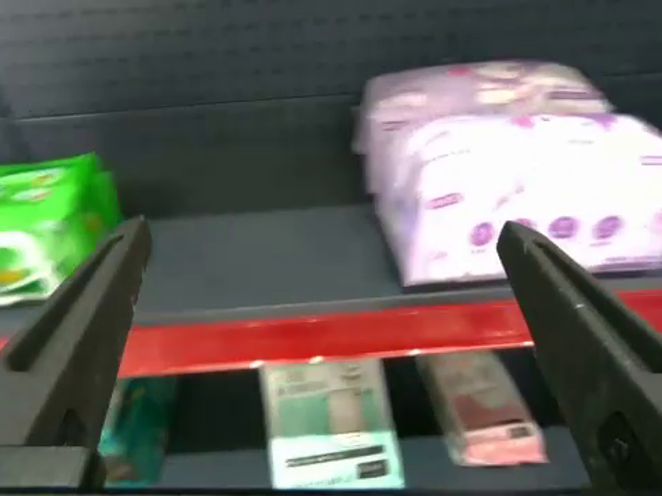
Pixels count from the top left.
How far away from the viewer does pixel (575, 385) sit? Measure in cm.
10.0 cm
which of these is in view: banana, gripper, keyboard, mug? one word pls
Gripper
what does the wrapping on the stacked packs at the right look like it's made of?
It looks like thin, flexible plastic film.
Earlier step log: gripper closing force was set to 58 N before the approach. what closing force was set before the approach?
The closing force was set to 58 N.
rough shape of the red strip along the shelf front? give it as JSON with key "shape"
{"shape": "long rectangle"}
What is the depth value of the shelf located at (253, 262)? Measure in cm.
39.1 cm
